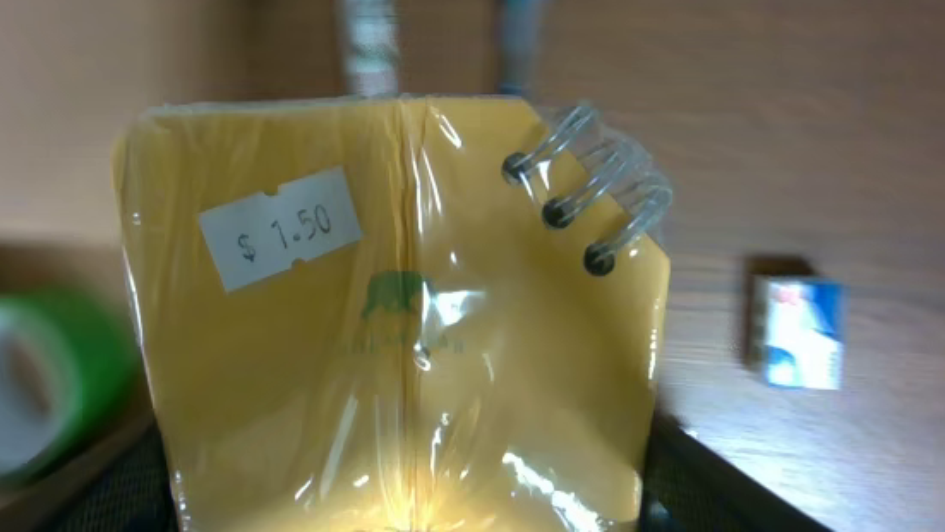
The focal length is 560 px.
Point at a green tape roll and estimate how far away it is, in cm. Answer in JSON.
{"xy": [21, 361], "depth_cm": 31.7}
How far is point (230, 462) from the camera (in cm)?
8.7
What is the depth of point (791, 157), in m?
0.262
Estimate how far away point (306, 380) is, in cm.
8.5
